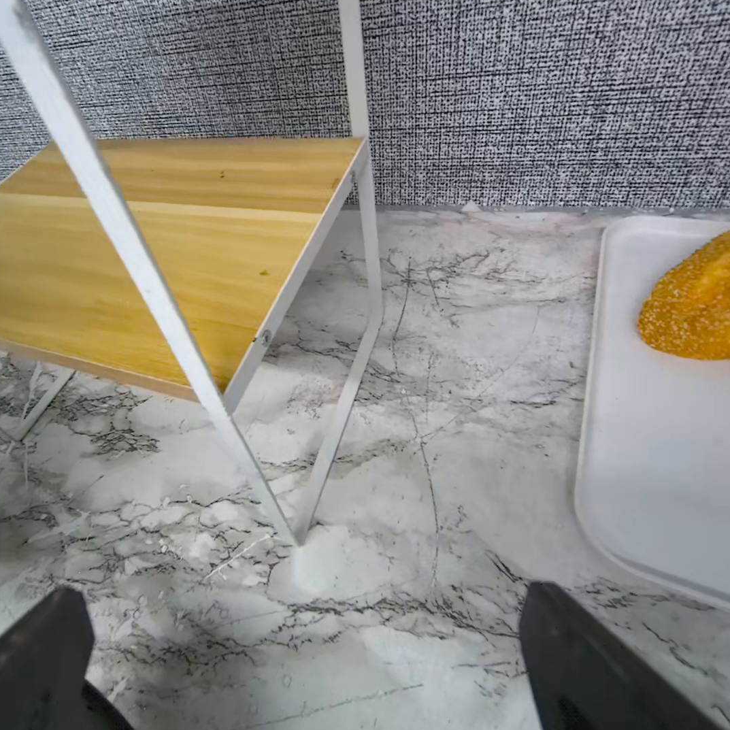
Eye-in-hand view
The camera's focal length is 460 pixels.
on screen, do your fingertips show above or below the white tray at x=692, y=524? below
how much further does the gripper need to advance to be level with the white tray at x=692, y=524 0.139 metres
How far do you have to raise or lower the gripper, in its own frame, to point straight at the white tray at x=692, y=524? 0.116 metres down
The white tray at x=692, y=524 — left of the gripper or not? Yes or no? no
